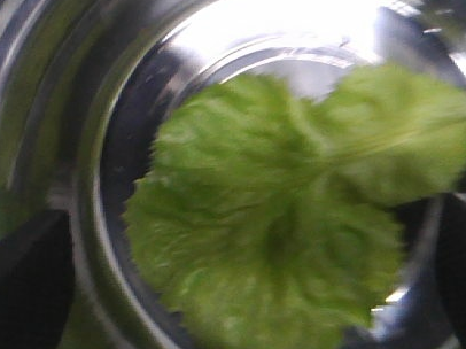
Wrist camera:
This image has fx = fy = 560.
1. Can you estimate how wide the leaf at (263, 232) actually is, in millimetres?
114mm.
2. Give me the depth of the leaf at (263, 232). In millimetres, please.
243mm.
